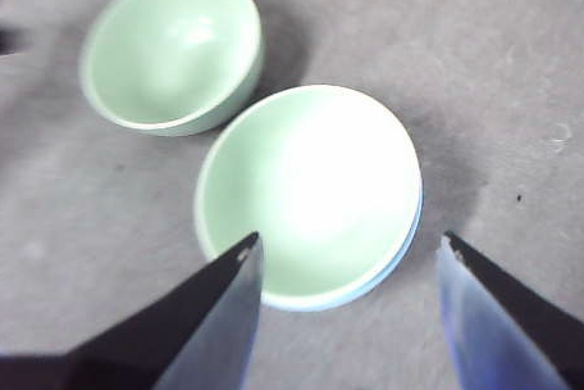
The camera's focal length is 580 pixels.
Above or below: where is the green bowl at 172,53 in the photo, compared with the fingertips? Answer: above
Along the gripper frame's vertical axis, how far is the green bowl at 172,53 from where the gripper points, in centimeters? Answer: down 3.6 cm
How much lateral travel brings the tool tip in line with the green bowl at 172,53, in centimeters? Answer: left 14.6 cm
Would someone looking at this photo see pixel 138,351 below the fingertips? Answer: yes
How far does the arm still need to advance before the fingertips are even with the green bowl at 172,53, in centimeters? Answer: 35.0 cm
